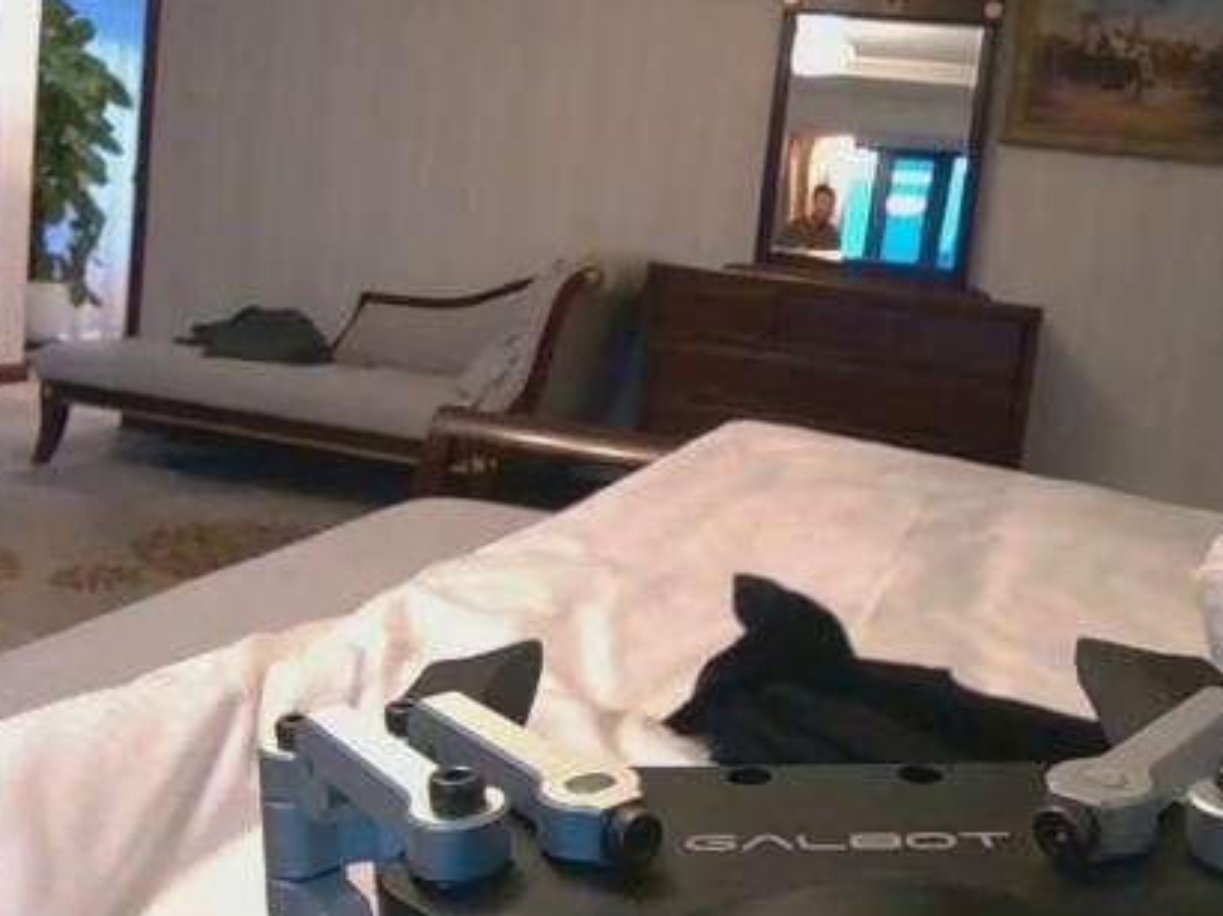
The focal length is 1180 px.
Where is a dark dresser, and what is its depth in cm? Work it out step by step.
Pixel: (905, 365)
Edges: (644, 345), (1030, 379)
Span in pixels = sqrt((1030 - 644)^2 + (379 - 345)^2) = 387 px
Physical span ≈ 112.1 cm
Distance from the camera = focal length * physical span / span in pixels = 1180 * 112.1 / 387 = 341.8 cm
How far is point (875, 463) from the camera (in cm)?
171.6
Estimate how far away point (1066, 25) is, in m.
3.659
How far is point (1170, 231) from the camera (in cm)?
365.2
